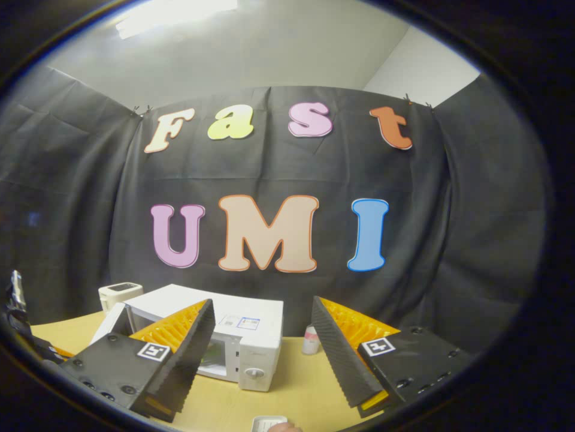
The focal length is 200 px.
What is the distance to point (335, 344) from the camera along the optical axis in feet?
0.273

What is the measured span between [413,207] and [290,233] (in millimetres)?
521

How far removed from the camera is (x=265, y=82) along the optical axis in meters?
0.848

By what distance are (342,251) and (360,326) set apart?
59.5 centimetres

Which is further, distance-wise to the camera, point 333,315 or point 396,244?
point 396,244

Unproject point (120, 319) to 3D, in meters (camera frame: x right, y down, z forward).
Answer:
(-0.388, 0.286, 0.253)

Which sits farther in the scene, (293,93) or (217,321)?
(293,93)

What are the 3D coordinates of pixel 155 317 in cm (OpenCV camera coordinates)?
(-30.0, 27.3, 30.7)

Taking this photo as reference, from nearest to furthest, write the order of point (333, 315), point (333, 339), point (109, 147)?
point (333, 339) → point (333, 315) → point (109, 147)

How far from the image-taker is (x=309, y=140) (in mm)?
719

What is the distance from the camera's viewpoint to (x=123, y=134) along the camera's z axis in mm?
706

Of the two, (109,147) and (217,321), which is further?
(109,147)

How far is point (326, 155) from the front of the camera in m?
0.705

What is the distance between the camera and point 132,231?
0.677m

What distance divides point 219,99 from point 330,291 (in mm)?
1144

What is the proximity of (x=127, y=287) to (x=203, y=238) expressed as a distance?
0.492 m

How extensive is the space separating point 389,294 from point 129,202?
4.200ft

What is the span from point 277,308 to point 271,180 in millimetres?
500

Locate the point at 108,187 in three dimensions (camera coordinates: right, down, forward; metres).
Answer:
(-0.908, -0.180, 0.641)

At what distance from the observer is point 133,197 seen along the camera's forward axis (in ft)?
2.304

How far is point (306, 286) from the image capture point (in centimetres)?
64.7

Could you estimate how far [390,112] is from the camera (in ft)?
2.289

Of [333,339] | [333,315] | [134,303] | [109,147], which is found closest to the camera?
[333,339]
